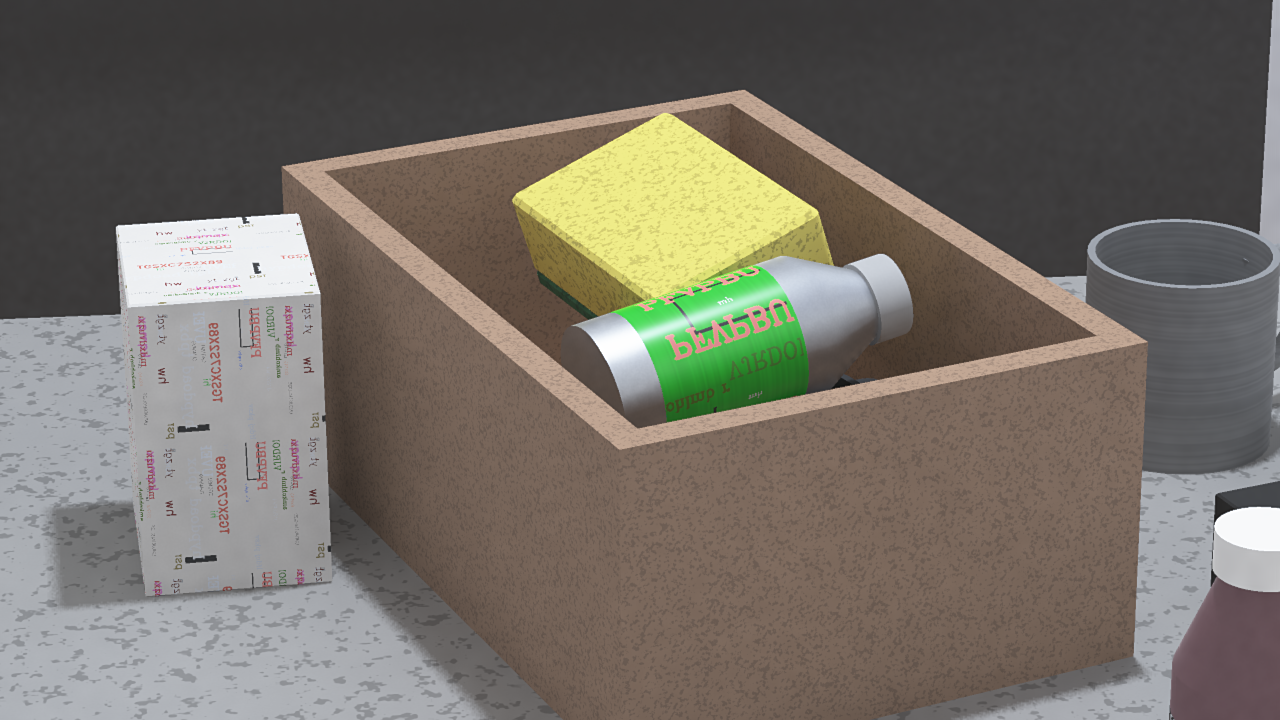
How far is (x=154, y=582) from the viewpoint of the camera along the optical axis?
1.437 meters

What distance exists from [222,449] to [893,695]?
262 mm

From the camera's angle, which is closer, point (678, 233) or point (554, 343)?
point (678, 233)

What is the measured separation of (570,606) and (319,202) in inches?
9.15

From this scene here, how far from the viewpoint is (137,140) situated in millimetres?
2019

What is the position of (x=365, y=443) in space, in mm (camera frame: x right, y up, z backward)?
(-103, -31, -1482)

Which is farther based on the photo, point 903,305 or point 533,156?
point 533,156

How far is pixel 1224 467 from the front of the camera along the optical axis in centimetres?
153.5

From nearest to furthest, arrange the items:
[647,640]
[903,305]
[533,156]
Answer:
1. [647,640]
2. [903,305]
3. [533,156]

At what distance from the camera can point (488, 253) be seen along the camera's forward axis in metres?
1.553

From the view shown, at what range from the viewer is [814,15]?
2.025m

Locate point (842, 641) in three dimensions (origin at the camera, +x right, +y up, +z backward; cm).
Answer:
(6.8, -9.5, -133.1)

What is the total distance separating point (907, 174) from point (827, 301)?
27.86 inches

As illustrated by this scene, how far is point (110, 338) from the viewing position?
5.480ft

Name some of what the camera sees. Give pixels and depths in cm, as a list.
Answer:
- sponge [658,219]: 143.6 cm

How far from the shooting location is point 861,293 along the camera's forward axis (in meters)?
1.379

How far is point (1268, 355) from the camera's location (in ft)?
5.031

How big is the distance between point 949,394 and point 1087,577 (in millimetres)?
99
